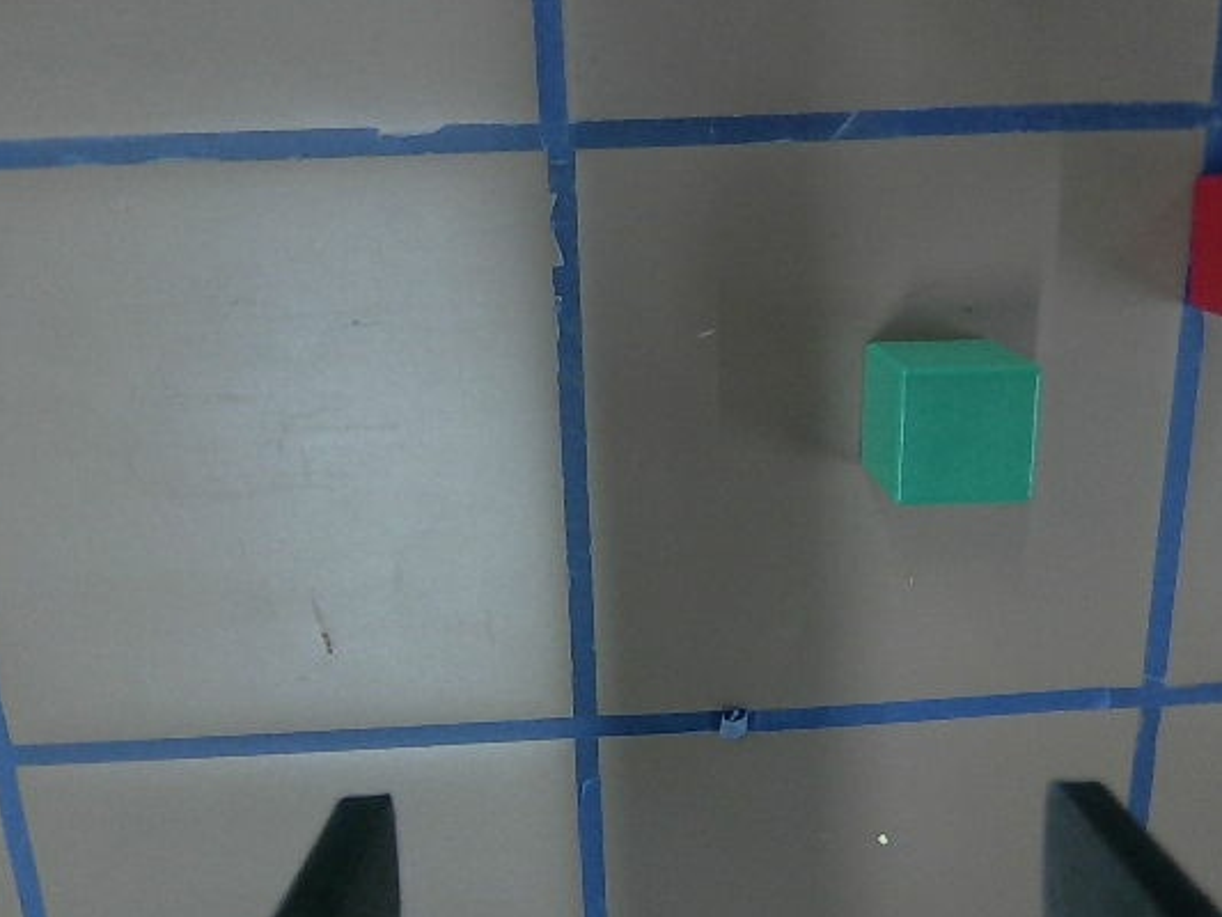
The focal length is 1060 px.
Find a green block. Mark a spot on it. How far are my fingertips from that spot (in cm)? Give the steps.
Where the fingertips would meet: pixel (711, 810), depth ≈ 16.0 cm
Green block: pixel (952, 409), depth ≈ 37.1 cm
Forward = object depth - fingertip depth = 37.1 - 16.0 = 21.1 cm
Right of the fingertips ≈ 10.0 cm
Down from the fingertips ≈ -6.4 cm
Straight-line distance = √(forward² + right² + down²) = √(21.1² + 10.0² + (-6.4)²) = 24.2 cm
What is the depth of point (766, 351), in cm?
40.7
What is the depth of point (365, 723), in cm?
44.3
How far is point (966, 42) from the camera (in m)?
0.379
